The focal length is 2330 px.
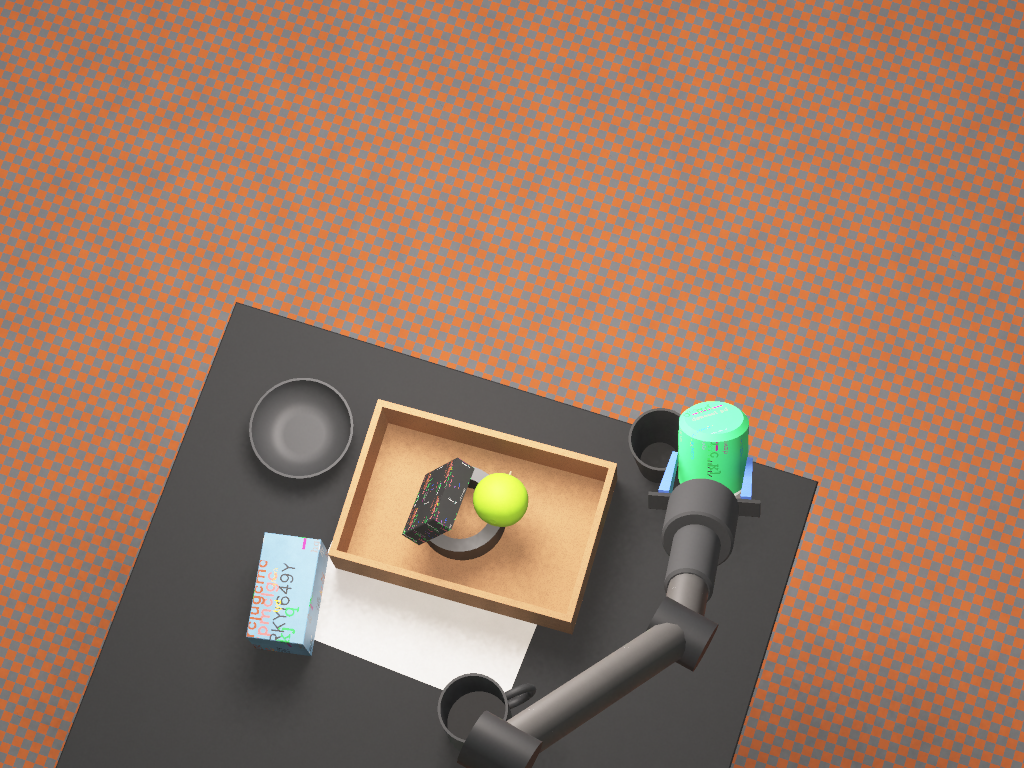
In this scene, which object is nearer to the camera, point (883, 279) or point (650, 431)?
point (650, 431)

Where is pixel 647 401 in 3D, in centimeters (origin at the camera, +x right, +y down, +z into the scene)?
(20.4, 2.6, 351.1)

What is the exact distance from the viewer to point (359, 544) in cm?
283.9

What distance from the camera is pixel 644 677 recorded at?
218.2cm

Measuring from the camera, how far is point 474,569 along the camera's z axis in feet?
9.264

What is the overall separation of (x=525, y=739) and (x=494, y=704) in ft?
2.444

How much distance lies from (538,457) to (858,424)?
2.684 ft

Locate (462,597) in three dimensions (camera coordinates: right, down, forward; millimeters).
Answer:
(-59, 255, 2775)

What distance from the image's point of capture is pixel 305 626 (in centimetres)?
273.8

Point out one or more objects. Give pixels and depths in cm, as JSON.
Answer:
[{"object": "mug", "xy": [473, 701], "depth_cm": 277.6}]

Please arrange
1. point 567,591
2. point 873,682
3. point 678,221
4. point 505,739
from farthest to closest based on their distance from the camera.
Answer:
point 678,221, point 873,682, point 567,591, point 505,739

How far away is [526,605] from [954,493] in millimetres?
962

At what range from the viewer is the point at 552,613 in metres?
2.730

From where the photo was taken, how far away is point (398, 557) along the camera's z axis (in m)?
2.832

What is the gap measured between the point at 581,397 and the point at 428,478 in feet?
2.517

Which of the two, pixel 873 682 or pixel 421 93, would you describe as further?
pixel 421 93

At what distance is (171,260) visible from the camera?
3614 mm

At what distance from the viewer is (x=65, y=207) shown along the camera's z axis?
364.8 centimetres
